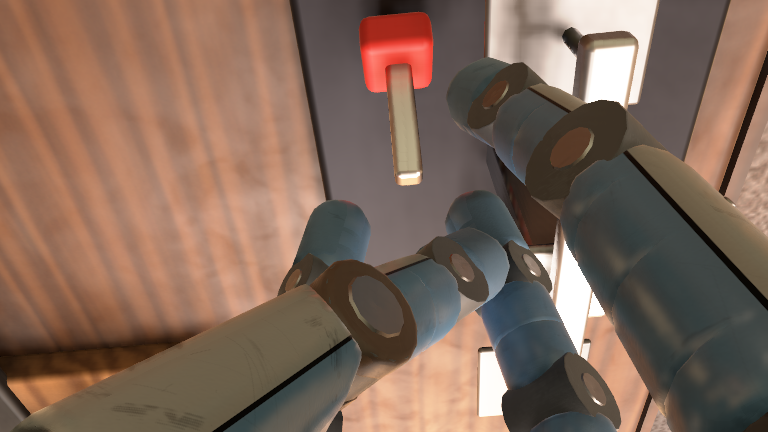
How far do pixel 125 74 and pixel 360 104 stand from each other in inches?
5.07

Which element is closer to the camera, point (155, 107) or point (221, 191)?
point (155, 107)

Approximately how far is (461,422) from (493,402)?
8.76 inches

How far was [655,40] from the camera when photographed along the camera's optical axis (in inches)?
11.50

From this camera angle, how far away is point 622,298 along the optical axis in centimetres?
7.4

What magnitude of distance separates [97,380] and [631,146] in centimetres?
44.4

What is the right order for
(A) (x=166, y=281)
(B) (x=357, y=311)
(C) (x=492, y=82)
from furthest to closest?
(A) (x=166, y=281) > (C) (x=492, y=82) > (B) (x=357, y=311)

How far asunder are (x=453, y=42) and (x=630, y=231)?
23.0 cm

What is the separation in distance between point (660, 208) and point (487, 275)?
0.238 ft

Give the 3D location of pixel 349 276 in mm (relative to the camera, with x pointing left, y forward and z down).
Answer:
(6, 102, 11)

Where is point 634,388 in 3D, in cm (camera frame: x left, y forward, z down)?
(-22.4, 50.8, 15.4)

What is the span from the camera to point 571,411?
0.447ft

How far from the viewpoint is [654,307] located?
2.67 inches

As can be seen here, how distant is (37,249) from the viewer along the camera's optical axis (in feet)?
1.258

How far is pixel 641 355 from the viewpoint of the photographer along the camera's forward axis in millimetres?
69

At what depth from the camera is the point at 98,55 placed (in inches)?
11.89

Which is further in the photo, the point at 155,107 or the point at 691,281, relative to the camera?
the point at 155,107

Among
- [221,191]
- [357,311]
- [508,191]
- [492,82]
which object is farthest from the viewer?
[221,191]

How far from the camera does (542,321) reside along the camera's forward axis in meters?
0.154

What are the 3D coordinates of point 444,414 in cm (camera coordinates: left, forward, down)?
(-5.6, 52.3, 18.2)

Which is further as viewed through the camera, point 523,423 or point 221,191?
point 221,191

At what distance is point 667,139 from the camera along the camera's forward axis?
0.329m

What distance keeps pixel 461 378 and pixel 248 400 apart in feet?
1.454
